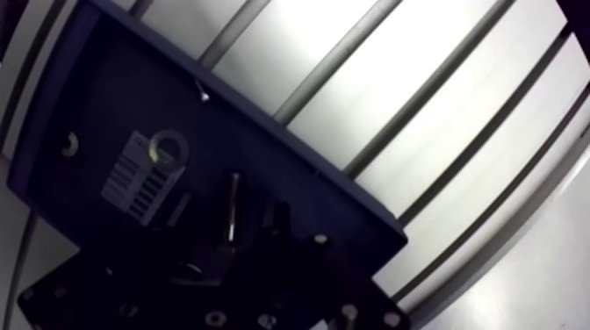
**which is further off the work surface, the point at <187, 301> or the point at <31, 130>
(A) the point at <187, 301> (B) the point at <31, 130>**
A

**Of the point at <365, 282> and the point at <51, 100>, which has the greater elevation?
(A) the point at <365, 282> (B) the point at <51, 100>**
A

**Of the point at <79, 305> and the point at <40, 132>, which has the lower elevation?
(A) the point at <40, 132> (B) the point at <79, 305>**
A

